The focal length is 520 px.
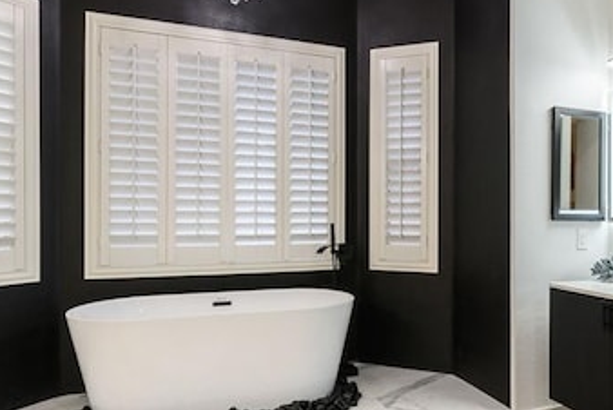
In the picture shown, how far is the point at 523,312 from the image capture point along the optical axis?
2.74 m

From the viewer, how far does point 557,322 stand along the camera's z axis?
100 inches

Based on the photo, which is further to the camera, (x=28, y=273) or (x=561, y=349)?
(x=28, y=273)

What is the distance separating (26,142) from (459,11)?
2742mm

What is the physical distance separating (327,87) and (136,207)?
4.92 feet

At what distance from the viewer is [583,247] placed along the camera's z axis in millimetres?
2827

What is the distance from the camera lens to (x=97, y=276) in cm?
355

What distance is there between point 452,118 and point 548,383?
5.90 ft

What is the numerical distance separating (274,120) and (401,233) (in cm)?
118

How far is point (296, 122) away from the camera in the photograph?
12.4ft

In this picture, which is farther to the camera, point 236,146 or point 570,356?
point 236,146

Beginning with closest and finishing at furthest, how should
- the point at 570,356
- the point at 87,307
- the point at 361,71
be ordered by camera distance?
the point at 570,356 → the point at 87,307 → the point at 361,71

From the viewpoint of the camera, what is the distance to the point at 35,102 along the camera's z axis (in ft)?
11.2

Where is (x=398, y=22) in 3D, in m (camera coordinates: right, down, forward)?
(0.68, -1.31, 3.75)

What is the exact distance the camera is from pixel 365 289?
385 centimetres

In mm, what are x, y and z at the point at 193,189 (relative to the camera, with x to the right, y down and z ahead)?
(-693, -97, 3630)

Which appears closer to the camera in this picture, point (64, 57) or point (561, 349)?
point (561, 349)

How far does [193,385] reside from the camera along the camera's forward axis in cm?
285

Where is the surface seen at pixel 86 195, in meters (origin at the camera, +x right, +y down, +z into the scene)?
(-1.29, -0.06, 3.55)

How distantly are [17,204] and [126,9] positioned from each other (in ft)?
4.40

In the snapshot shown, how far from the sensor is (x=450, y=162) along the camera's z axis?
3452 millimetres

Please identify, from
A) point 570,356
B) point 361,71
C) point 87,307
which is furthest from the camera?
point 361,71

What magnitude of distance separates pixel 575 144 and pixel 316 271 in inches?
77.5
